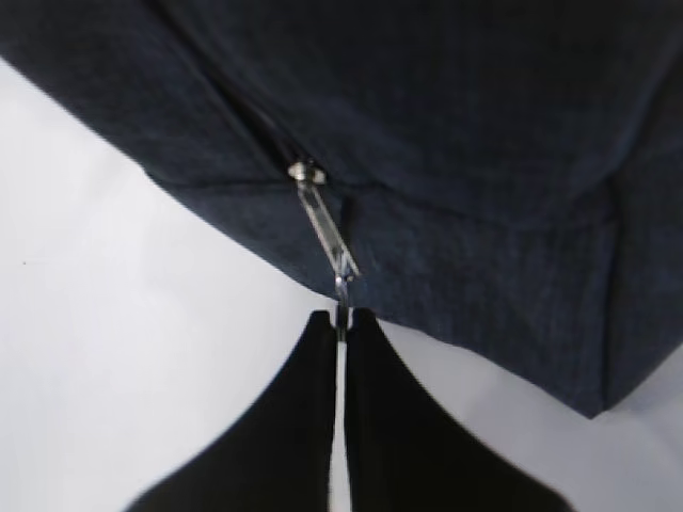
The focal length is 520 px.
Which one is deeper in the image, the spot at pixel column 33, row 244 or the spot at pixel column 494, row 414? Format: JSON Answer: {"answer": "spot at pixel column 33, row 244"}
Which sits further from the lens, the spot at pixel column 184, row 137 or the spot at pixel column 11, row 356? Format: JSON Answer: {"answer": "spot at pixel column 11, row 356"}
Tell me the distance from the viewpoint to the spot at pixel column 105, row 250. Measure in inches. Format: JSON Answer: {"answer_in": 9.7}
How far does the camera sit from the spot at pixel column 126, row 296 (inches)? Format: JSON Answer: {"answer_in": 9.1}
